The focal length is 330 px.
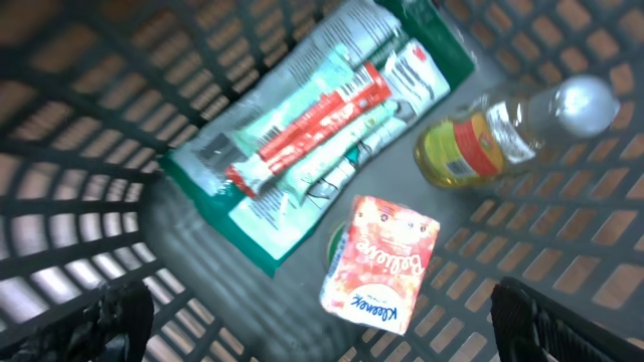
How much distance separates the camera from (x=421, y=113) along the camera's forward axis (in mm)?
309

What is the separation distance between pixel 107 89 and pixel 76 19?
46 millimetres

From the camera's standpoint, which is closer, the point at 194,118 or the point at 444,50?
the point at 194,118

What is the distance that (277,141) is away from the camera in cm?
26.5

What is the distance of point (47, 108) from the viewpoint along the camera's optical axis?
0.159m

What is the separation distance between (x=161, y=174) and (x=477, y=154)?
0.255 meters

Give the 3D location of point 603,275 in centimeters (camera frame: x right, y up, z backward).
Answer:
(14.7, -4.9, -17.0)

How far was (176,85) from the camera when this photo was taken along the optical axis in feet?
0.717

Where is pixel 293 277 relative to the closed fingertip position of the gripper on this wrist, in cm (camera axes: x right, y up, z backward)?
(-2.6, -5.4, -20.4)

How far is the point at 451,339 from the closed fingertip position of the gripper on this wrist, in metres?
0.156

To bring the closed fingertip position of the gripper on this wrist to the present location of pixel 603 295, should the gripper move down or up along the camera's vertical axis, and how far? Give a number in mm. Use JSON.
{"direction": "down", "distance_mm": 23}

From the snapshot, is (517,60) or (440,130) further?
(517,60)

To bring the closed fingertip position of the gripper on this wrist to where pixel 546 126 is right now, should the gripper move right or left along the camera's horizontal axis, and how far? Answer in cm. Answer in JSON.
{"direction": "right", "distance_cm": 11.8}

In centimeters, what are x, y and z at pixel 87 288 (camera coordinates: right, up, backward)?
(-14.3, -6.4, -19.5)

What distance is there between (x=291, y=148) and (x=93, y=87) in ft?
0.447

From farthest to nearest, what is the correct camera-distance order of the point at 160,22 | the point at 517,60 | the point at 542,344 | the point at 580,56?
the point at 517,60, the point at 580,56, the point at 160,22, the point at 542,344

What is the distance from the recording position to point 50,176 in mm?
187

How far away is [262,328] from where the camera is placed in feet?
0.951

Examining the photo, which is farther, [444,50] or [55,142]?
[444,50]

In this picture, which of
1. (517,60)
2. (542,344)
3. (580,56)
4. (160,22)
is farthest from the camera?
(517,60)

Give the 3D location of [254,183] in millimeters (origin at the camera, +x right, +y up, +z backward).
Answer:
(-56, -1, -265)

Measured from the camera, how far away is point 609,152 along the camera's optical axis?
0.754ft

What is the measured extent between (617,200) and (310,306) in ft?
0.785

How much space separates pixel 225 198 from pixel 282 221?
0.171 ft

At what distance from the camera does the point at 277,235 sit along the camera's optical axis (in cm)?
28.8

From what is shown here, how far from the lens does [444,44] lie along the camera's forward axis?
32.0cm

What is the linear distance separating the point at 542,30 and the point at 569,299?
8.52 inches
